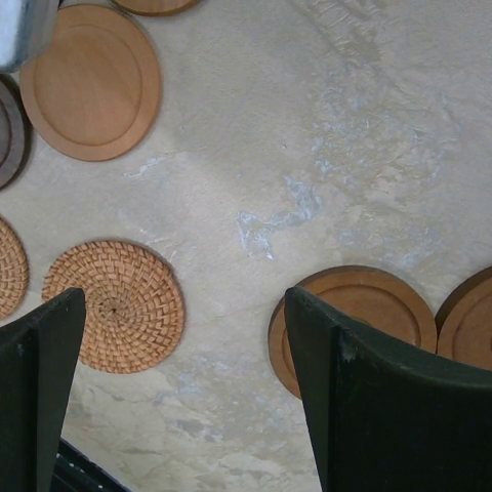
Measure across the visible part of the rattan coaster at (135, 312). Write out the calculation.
Physical size ≈ 10.5 cm
Edge pixels: (82, 245), (156, 364)
Apparent size = √((156 − 82)² + (364 − 245)²) = 140 px
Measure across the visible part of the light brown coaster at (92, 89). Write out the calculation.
Physical size ≈ 9.1 cm
Edge pixels: (54, 147), (134, 24)
Apparent size = √((134 − 54)² + (147 − 24)²) = 147 px
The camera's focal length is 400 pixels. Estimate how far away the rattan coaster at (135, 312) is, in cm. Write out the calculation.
Depth = focal length × physical size ÷ apparent size = 400 × 10.5 ÷ 140 = 30.0 cm
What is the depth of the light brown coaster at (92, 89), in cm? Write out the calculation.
Depth = focal length × physical size ÷ apparent size = 400 × 9.1 ÷ 147 = 24.8 cm
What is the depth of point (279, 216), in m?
0.26
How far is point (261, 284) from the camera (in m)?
0.28
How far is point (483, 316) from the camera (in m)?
0.26
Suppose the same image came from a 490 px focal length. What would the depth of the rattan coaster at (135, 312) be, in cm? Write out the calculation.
Depth = focal length × physical size ÷ apparent size = 490 × 10.5 ÷ 140 = 36.8 cm
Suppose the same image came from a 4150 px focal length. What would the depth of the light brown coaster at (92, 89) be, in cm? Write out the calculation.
Depth = focal length × physical size ÷ apparent size = 4150 × 9.1 ÷ 147 = 256.9 cm
